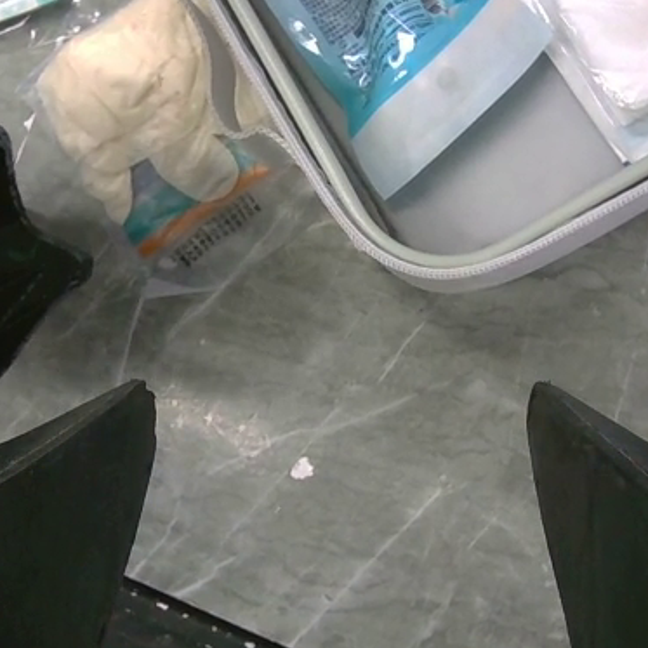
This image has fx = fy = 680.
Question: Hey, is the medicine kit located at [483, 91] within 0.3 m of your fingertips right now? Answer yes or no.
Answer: yes

